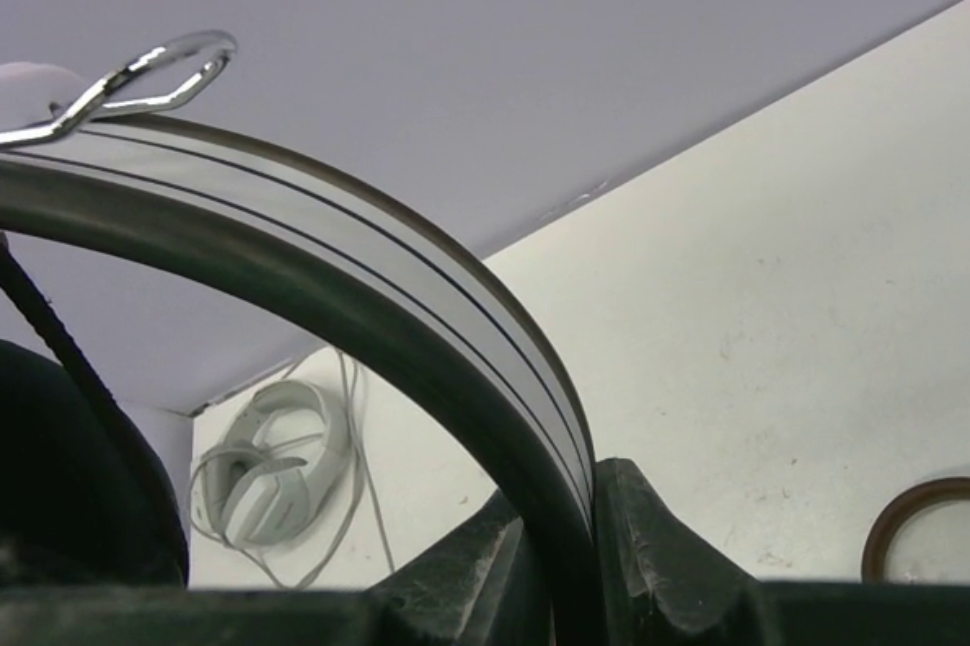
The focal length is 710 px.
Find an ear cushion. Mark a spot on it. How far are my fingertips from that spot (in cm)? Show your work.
Where the fingertips would meet: at (573, 464), depth ≈ 14.9 cm
Ear cushion: at (10, 455), depth ≈ 13.4 cm
Forward = object depth − fingertip depth = 13.4 − 14.9 = -1.5 cm
Right of the fingertips ≈ -10.8 cm
Down from the fingertips ≈ -0.3 cm
Total distance = √(forward² + right² + down²) = √((-1.5)² + (-10.8)² + (-0.3)²) = 10.9 cm
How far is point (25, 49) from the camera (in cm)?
53.4
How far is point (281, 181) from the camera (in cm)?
9.0
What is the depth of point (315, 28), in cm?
56.6
